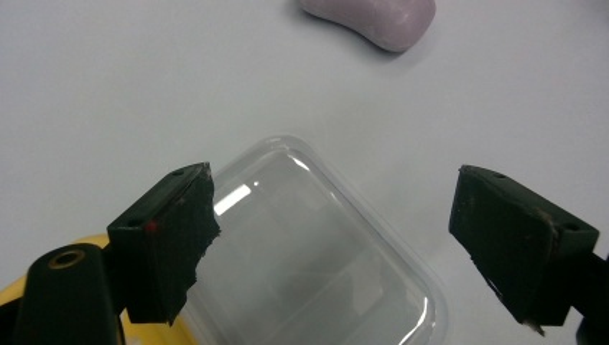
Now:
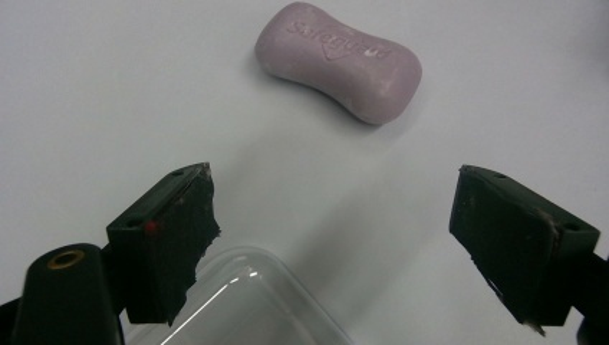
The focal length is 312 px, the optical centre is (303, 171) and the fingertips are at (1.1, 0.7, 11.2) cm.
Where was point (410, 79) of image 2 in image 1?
[426, 10]
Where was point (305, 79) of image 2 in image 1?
[334, 12]
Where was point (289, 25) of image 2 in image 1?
out of view
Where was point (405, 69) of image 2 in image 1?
[421, 1]
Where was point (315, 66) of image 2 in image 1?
[343, 0]
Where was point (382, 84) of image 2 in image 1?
[401, 11]
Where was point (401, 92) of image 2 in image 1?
[418, 20]
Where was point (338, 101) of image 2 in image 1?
[360, 33]
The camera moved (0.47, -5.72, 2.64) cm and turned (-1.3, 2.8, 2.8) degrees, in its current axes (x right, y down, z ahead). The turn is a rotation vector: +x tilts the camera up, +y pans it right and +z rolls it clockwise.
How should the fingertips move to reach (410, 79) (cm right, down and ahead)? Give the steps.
In image 1: (426, 10)
Lens distortion: small
Corrected for the turn = (426, 10) rotated by (1.3, -2.8, -2.8) degrees = (402, -2)
Shift in y = -2 − 79 = -81 px
Pixels from centre = -2 − 171 = -173 px
Depth = (focal length × move down − pixels from centre × move ahead) / shift = (312 × (-5.72) − (-173) × 2.64) / (-81) = (-1784.64 − (-456.72)) / (-81) = -1327.92 / (-81) = 16.4 cm
Right of the camera = (x − centre x) × depth / focal length = (410 − 303) × 16.4 / 312 = 5.6 cm
Down from the camera = (y − centre y) × depth / focal length = (79 − 171) × 16.4 / 312 = -4.8 cm
From the fingertips = (right, down, depth) − fingertips = (5.6, -4.8, 16.4) − (1.1, 0.7, 11.2) = (4.5, -5.5, 5.2) cm
Would the fingertips close on that exact spot? no
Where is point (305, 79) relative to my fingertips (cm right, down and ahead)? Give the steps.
In image 1: (334, 12)
Lens distortion: small
Corrected for the turn = (334, 12) rotated by (1.3, -2.8, -2.8) degrees = (311, 3)
Shift in y = 3 − 79 = -76 px
Pixels from centre = 3 − 171 = -168 px
Depth = (focal length × move down − pixels from centre × move ahead) / shift = (312 × (-5.72) − (-168) × 2.64) / (-76) = (-1784.64 − (-443.52)) / (-76) = -1341.12 / (-76) = 17.6 cm
Right of the camera = (x − centre x) × depth / focal length = (305 − 303) × 17.6 / 312 = 0.1 cm
Down from the camera = (y − centre y) × depth / focal length = (79 − 171) × 17.6 / 312 = -5.2 cm
From the fingertips = (right, down, depth) − fingertips = (0.1, -5.2, 17.6) − (1.1, 0.7, 11.2) = (-1.0, -5.9, 6.4) cm
Would the fingertips close on that exact spot? no
